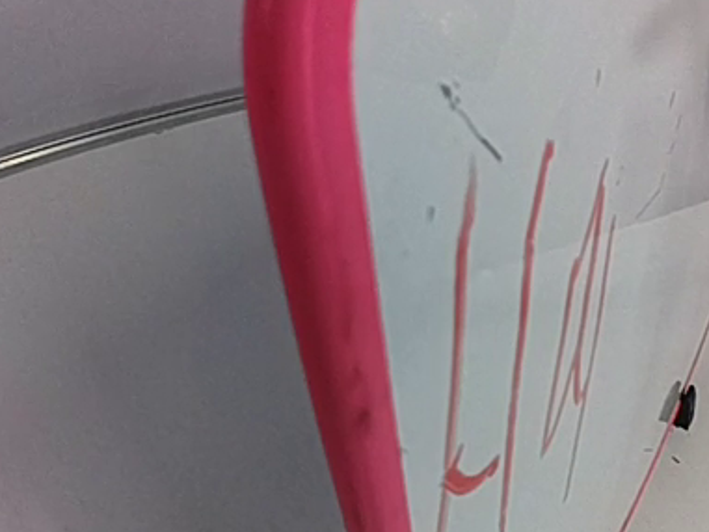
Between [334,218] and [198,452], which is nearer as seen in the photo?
[334,218]

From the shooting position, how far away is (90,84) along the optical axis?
1.433ft

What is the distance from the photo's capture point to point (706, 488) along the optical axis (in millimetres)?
349

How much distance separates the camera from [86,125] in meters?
0.452

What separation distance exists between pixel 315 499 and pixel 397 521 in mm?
249

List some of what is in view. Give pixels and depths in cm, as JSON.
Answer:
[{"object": "board", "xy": [579, 222], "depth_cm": 8.8}]

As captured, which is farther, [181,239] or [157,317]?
[181,239]

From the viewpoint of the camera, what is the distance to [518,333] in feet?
0.259

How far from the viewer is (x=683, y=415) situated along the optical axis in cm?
37.7

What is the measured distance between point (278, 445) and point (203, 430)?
1.52 inches

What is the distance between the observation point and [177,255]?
1.243 feet

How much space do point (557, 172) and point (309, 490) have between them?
259mm

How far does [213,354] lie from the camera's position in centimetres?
33.9

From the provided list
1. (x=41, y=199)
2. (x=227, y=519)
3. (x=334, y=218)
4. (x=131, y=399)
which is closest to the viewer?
(x=334, y=218)

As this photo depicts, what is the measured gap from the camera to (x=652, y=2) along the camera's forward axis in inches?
3.61

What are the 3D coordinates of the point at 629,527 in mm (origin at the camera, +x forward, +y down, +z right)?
(318, 149, 157)

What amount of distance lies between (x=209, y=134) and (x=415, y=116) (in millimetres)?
441

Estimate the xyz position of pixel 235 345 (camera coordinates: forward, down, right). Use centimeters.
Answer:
(34.6, 4.3, -6.6)
